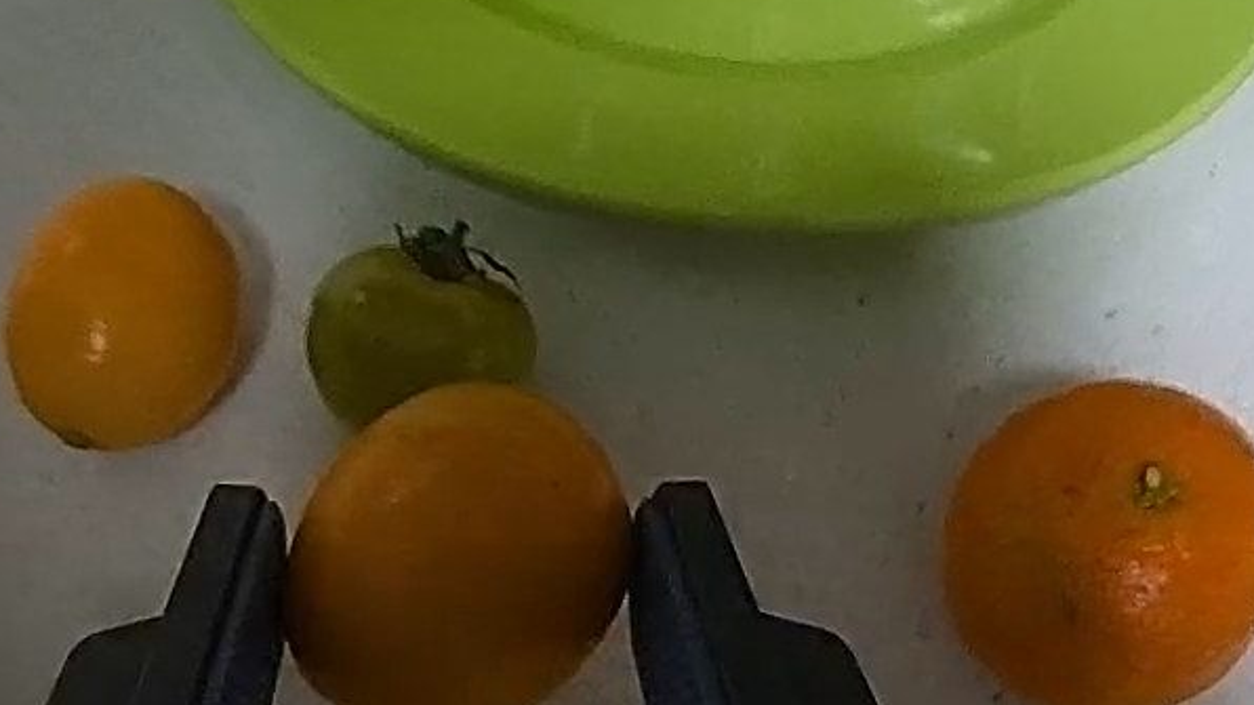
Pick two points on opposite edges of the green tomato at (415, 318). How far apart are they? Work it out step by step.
True size ≈ 2.8 cm
Opposite edges: (308, 348), (519, 290)
Apparent size = √((519 - 308)² + (348 - 290)²) = 219 px
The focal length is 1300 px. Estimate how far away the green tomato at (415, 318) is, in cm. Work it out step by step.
Depth = focal length · true size / apparent size = 1300 · 2.8 / 219 = 16.6 cm
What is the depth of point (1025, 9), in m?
0.204
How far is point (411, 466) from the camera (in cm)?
11.3
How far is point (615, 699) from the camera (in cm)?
14.9
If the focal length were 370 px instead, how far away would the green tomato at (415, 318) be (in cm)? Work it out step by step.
Depth = focal length · true size / apparent size = 370 · 2.8 / 219 = 4.7 cm
